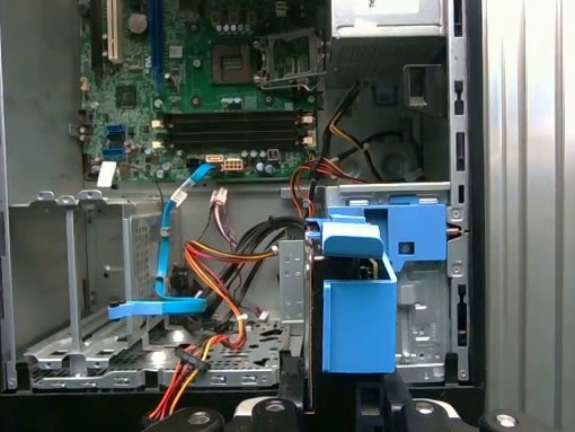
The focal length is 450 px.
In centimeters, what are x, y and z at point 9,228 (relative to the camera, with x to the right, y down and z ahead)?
(-19.4, 0.9, 31.8)

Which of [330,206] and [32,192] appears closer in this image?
[330,206]

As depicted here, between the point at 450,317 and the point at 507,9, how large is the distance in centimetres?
34.5

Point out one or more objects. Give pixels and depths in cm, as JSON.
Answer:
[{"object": "disk", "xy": [355, 324], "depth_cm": 11.8}]

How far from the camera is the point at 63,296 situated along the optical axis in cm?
42.7

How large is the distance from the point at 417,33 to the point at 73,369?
0.348 m

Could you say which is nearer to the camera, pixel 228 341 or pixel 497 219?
pixel 228 341

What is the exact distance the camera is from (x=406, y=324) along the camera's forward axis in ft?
1.024

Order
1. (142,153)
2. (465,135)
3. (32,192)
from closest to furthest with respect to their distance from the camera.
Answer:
(465,135)
(32,192)
(142,153)

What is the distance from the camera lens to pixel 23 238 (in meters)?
0.359

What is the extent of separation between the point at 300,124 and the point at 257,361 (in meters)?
0.226

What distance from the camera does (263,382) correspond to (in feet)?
1.026

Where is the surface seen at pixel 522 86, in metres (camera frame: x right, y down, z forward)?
(0.249, -0.137, 0.455)

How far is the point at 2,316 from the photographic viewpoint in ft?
1.050

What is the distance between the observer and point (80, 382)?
32.0 cm

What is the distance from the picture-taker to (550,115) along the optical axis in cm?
45.5

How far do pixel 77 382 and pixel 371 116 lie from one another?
0.348m

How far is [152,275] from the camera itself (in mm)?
388
